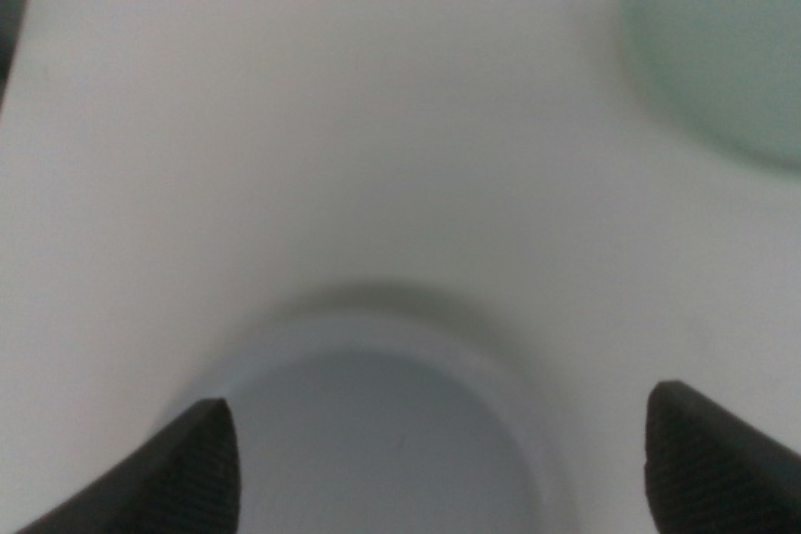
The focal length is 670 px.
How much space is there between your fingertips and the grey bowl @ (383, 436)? Right now, the grey bowl @ (383, 436) is 18.1 centimeters from the gripper tips.
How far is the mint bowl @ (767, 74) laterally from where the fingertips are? Seen from the wrist camera, the mint bowl @ (767, 74) is offset from the fingertips by 17.9 centimeters right.
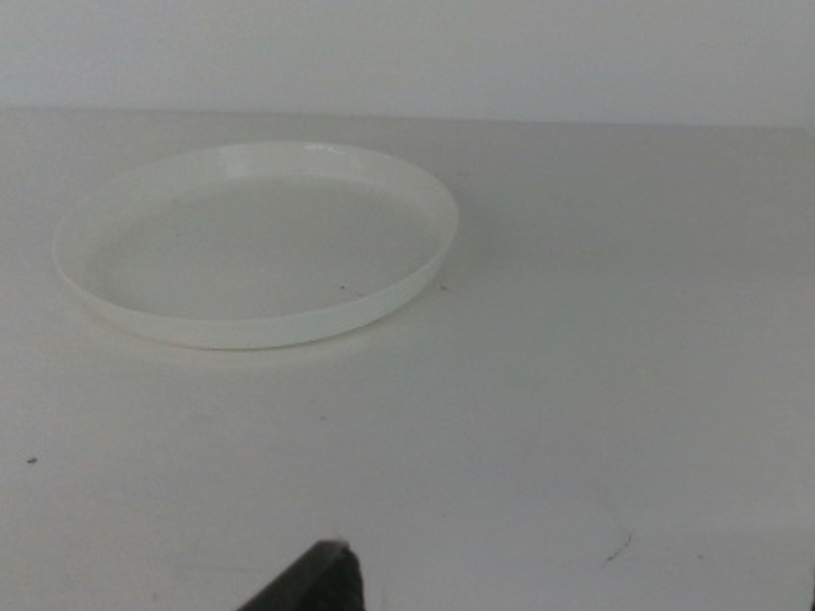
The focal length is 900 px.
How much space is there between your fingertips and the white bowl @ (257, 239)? Right now, the white bowl is 39.5 centimeters from the gripper tips.
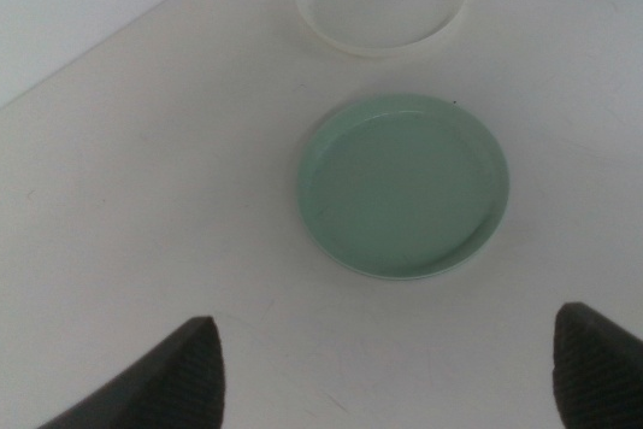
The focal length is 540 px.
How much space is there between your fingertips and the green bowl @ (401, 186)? Right now, the green bowl is 39.0 centimeters from the gripper tips.
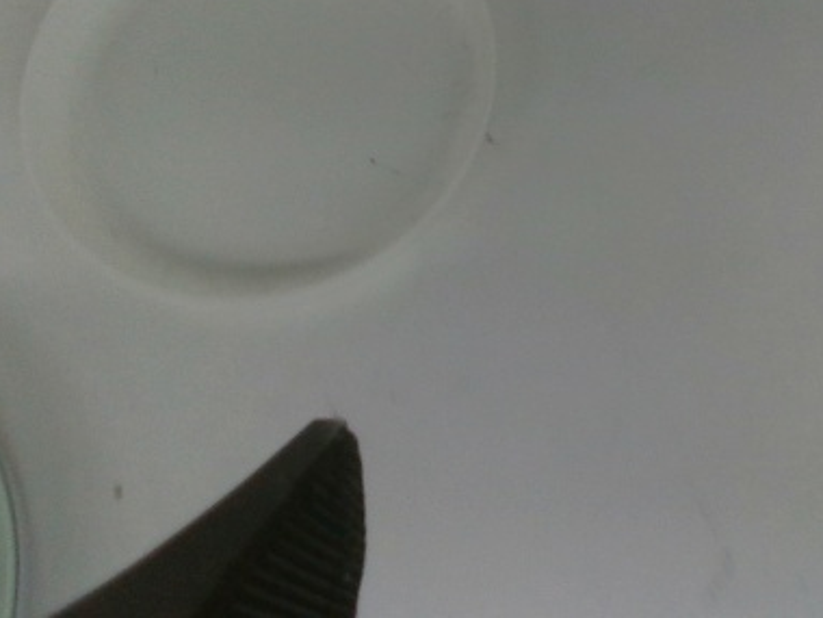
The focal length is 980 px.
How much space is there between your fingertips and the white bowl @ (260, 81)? Right now, the white bowl is 32.8 centimeters from the gripper tips.
